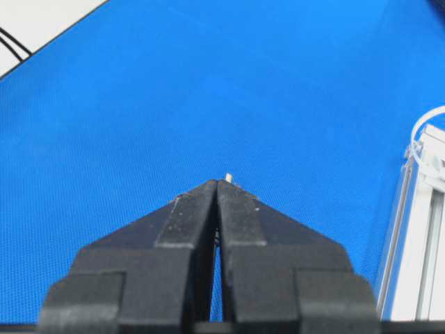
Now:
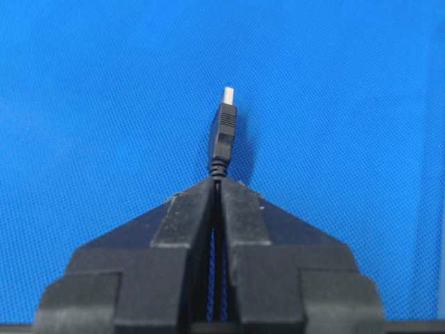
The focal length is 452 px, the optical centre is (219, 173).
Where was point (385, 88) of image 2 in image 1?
[347, 198]
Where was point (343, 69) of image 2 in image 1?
[320, 178]
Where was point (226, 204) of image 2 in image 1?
on the gripper
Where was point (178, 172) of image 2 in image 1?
hidden
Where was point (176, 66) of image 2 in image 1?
[201, 150]
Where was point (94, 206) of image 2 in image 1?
hidden
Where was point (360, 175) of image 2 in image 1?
hidden
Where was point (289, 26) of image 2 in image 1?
[286, 137]
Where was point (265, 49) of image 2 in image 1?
[266, 151]
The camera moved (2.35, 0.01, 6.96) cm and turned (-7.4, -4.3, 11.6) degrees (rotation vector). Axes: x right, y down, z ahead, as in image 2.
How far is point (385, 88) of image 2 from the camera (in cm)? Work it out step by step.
In image 1: (347, 198)
Lens distortion: small
With the camera's turn undone = (347, 198) rotated by (7.4, 4.3, -11.6) degrees = (382, 109)
Disparity in y = 109 − 88 = 21 px
Pixels from centre = 109 − 173 = -64 px
Depth = (focal length × move down − pixels from centre × move ahead) ÷ disparity = (452 × 0.01 − (-64) × 6.96) ÷ 21 = (4.52 − (-445.44)) ÷ 21 = 449.96 ÷ 21 = 21.4 cm
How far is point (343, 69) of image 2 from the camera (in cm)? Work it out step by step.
In image 1: (320, 178)
Lens distortion: small
With the camera's turn undone = (320, 178) rotated by (7.4, 4.3, -11.6) degrees = (350, 95)
Disparity in y = 95 − 69 = 26 px
Pixels from centre = 95 − 173 = -78 px
Depth = (focal length × move down − pixels from centre × move ahead) ÷ disparity = (452 × 0.01 − (-78) × 6.96) ÷ 26 = (4.52 − (-542.88)) ÷ 26 = 547.4 ÷ 26 = 21.1 cm
